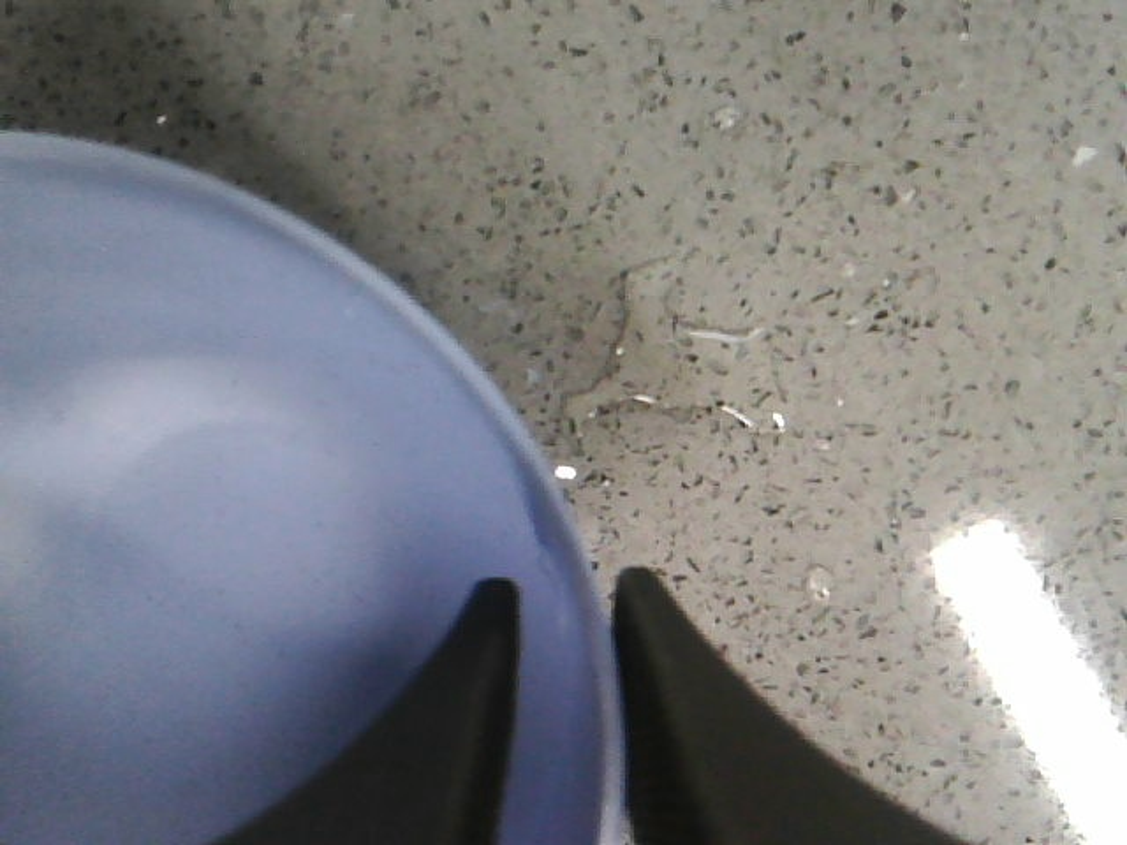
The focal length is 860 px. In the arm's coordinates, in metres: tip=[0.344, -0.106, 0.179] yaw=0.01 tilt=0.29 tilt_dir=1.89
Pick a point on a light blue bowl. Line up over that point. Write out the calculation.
Light blue bowl: at (265, 476)
Spot straight below the gripper: (587, 582)
Gap right in the image ≈ -0.064 m
Gap up in the image ≈ 0.017 m
Image right, in the arm's axes = (cos(yaw), sin(yaw)) = (cos(0.01), sin(0.01)) = (1.000, 0.010)
Image up, in the arm's axes = (-sin(yaw), cos(yaw)) = (-0.010, 1.000)
Move = gap right · image right + gap up · image up = -0.064 · (1.000, 0.010) + 0.017 · (-0.010, 1.000) = (-0.064, 0.016) m
New position = tip + move = (0.344, -0.106) + (-0.064, 0.016) = (0.280, -0.090) m
Length of the move = √((-0.064)² + 0.016²) = 0.066 m
Lined up before the move (within 0.02 m)? 0.066 ≥ 0.02, so no
